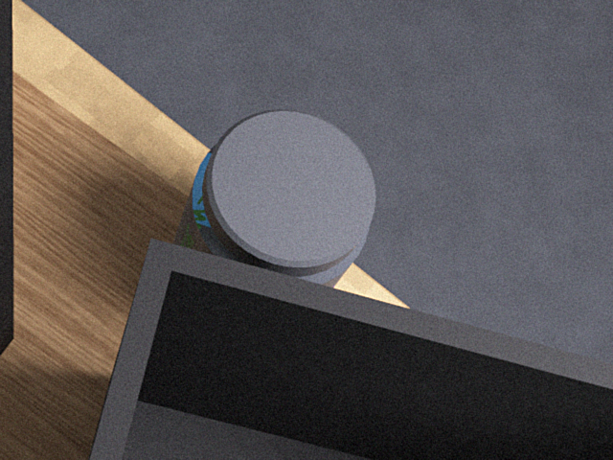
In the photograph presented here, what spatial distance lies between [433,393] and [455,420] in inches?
1.22

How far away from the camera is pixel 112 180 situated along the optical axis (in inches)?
21.76

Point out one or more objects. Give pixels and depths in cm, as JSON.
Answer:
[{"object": "jar", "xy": [282, 197], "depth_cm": 44.7}]

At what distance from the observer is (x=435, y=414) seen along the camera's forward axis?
0.445 metres

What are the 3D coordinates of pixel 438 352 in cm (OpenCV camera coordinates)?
(4.5, 4.2, 38.1)

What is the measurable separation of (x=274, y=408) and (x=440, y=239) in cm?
96.2

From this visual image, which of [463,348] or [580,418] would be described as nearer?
[463,348]

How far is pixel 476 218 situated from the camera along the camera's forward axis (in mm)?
1447

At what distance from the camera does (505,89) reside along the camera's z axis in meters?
1.536

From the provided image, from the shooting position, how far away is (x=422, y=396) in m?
0.427

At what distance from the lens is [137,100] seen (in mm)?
575

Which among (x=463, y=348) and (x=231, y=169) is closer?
(x=463, y=348)

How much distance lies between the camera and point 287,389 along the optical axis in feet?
1.483

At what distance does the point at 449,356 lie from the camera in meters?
0.383

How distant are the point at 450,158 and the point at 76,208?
98.1 cm

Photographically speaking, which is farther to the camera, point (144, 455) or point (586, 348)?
point (586, 348)

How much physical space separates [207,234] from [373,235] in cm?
95.7

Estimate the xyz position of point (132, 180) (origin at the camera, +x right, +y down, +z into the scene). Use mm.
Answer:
(-87, -25, 555)
